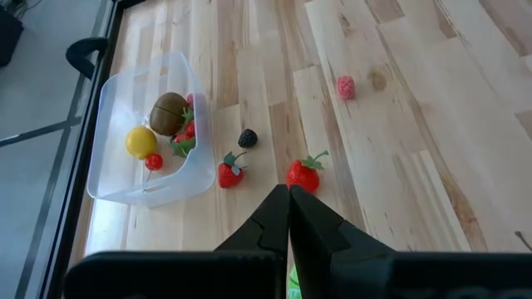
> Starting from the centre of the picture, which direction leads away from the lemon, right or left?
Right.
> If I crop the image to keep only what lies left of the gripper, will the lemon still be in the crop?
Yes.
